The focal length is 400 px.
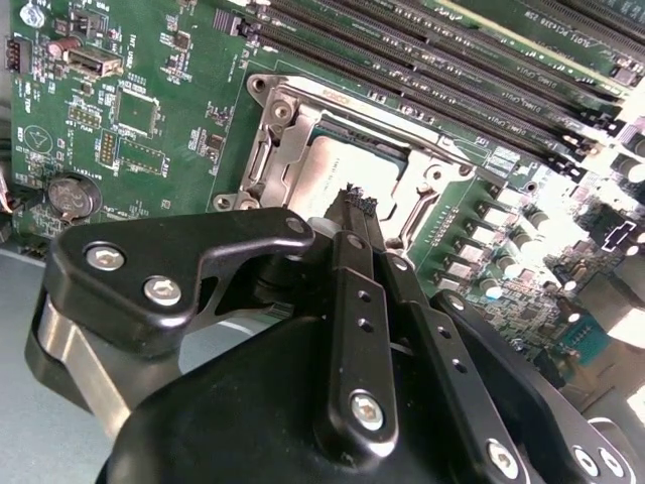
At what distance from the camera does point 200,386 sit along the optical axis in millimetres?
63

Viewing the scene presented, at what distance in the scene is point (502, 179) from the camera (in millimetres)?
175

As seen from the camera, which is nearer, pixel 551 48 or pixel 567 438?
pixel 567 438

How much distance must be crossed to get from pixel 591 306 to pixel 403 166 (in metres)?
0.120

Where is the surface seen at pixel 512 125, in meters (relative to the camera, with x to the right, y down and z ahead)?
(0.078, -0.047, 0.161)

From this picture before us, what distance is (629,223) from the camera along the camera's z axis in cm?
16.9

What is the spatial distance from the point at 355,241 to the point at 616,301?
14.0cm

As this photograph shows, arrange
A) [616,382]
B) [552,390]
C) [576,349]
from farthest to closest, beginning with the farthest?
1. [576,349]
2. [616,382]
3. [552,390]

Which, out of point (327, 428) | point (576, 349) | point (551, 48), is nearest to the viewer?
point (327, 428)

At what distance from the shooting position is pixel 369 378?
70 mm

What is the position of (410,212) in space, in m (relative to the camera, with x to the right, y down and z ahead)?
(0.040, -0.012, 0.179)

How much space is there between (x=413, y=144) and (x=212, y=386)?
0.133 meters

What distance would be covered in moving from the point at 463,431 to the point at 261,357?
38 mm

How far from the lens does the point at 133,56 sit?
0.511ft

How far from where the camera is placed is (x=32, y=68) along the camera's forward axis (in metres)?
0.160

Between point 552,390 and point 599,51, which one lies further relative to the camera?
point 599,51

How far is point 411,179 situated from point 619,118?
0.081m

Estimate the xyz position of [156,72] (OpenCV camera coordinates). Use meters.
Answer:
(-0.066, -0.067, 0.159)

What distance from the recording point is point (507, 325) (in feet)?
0.714

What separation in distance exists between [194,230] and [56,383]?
0.041 meters

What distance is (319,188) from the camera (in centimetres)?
17.2

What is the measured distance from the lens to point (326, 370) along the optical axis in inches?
2.83

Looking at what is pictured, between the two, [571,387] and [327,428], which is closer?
[327,428]
